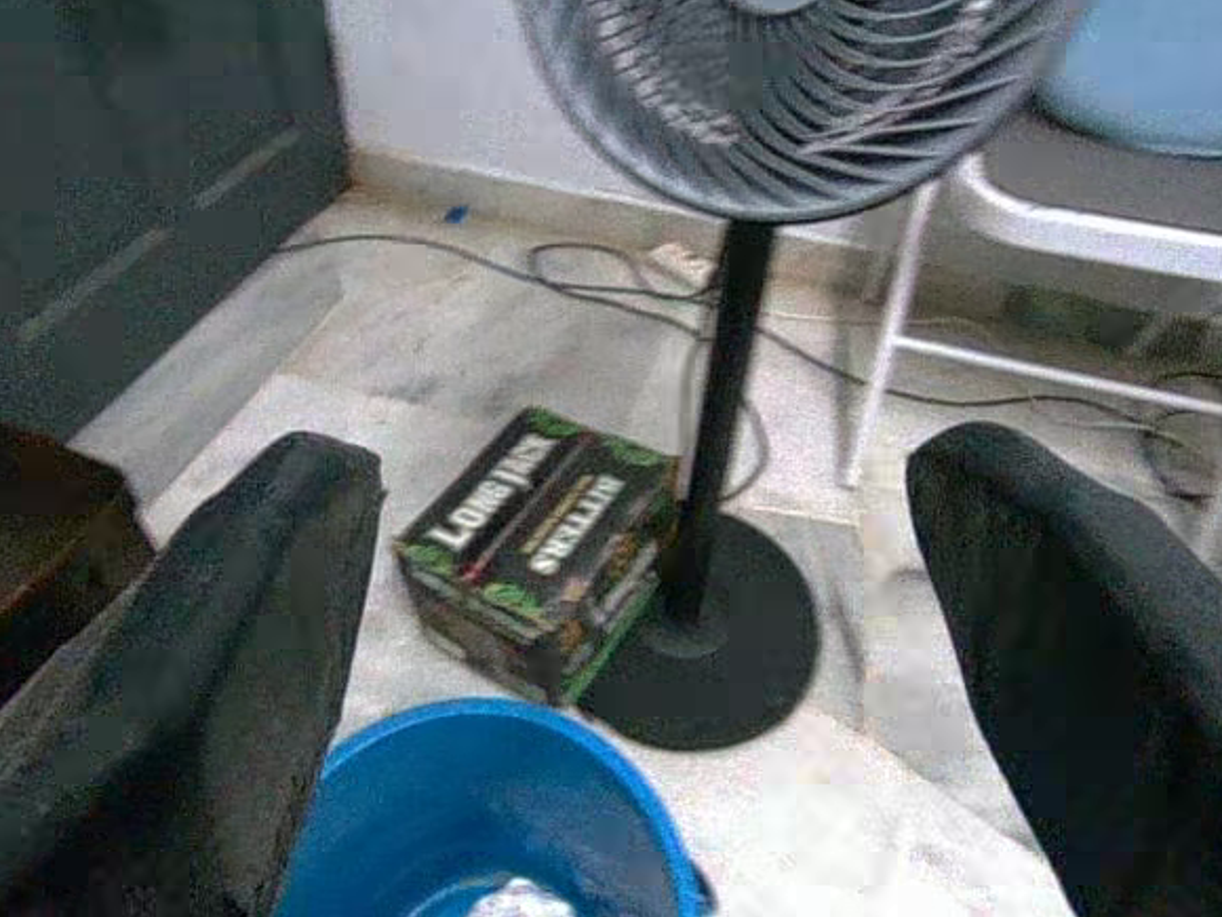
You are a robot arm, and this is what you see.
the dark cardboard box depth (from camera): 29.2 inches.
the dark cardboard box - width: 8.5 inches.
